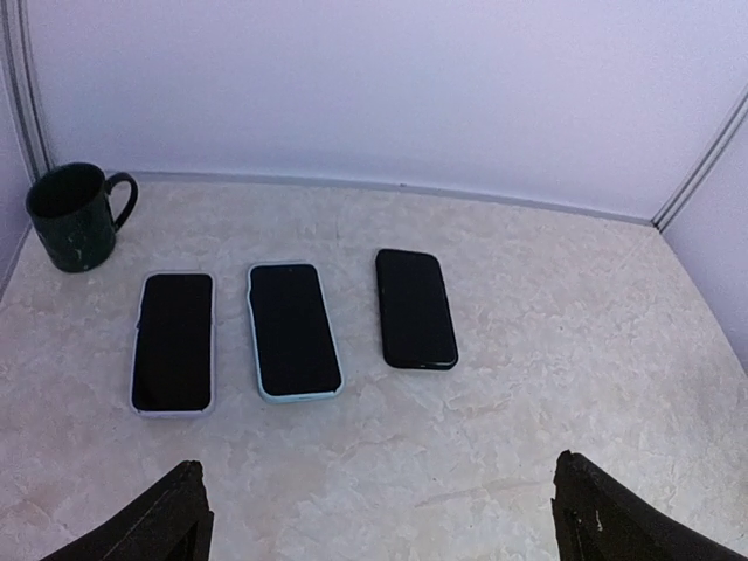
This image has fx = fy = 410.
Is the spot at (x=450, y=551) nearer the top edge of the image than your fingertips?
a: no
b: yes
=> a
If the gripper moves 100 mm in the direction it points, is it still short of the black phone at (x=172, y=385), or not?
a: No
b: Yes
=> b
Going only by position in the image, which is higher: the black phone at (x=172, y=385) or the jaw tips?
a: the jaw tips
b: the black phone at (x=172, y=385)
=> b
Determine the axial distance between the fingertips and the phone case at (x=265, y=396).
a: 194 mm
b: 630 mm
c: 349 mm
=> a
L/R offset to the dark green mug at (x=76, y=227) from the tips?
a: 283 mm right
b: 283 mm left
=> b
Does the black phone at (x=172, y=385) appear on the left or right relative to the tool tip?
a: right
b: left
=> b
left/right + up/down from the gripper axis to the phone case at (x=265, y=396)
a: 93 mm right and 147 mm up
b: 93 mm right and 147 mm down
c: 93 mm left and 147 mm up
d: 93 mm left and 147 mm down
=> d
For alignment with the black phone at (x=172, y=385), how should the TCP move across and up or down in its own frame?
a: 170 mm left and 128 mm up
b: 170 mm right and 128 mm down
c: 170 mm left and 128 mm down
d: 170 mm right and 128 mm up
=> c
